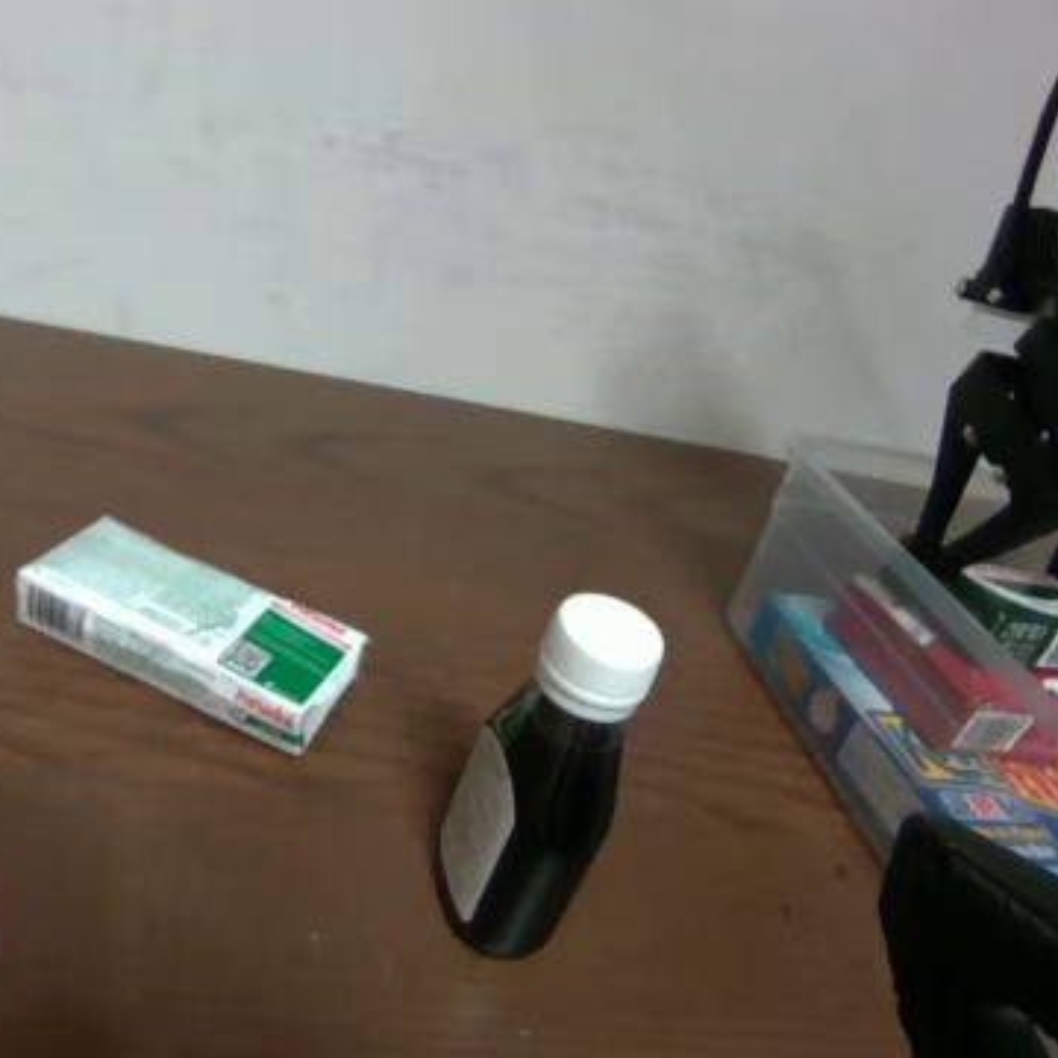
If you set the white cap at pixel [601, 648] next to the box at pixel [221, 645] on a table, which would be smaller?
white cap
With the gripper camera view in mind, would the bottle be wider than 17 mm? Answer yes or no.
Yes
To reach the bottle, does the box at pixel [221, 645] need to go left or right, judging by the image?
right
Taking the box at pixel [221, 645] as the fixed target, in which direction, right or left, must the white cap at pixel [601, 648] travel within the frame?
left
